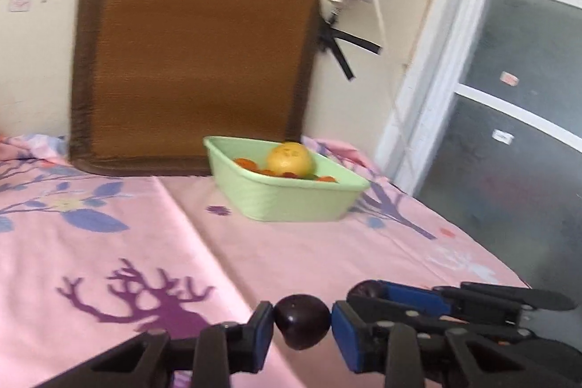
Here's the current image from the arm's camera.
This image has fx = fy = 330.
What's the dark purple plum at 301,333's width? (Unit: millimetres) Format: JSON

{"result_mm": 23}

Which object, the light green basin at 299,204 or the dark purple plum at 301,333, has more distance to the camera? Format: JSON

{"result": "light green basin"}

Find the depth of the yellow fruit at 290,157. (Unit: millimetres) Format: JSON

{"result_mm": 434}

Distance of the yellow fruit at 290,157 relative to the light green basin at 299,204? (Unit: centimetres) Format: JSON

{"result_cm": 11.1}

